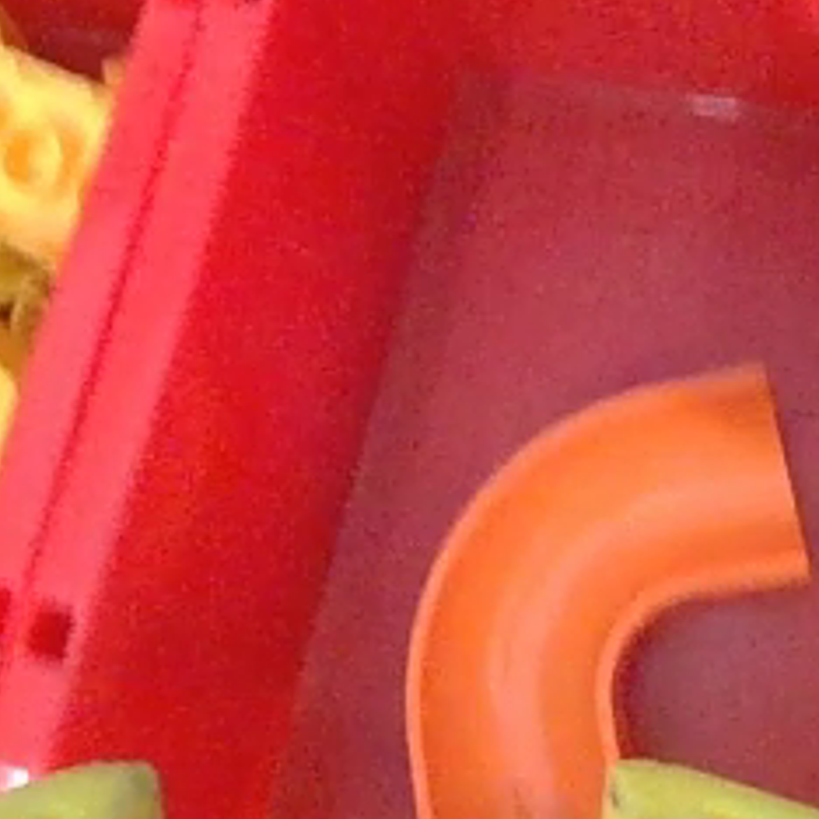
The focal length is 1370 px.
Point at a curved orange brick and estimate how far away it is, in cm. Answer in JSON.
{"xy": [593, 589], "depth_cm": 20.9}
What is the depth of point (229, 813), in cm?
21.4
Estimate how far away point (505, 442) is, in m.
0.236
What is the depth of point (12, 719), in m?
0.163
